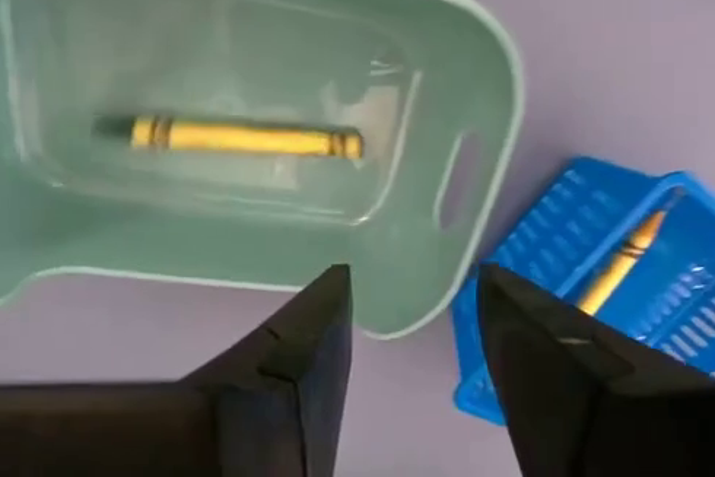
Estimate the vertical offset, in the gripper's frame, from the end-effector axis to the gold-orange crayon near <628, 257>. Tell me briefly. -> Shift 3.8cm down.
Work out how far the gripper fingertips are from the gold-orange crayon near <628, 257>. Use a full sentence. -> Measured at the fingertips, my distance to the gold-orange crayon near <628, 257> is 14.7cm.
